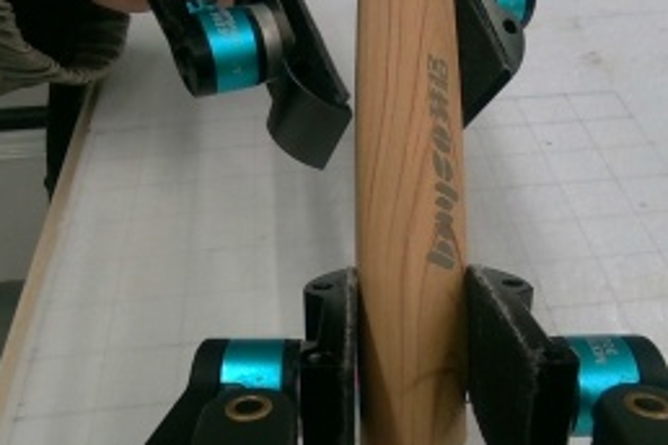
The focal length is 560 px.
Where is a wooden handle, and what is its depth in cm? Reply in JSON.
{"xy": [410, 179], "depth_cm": 9.0}
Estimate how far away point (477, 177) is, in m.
0.23
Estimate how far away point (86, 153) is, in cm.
24.1
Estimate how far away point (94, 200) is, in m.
0.22
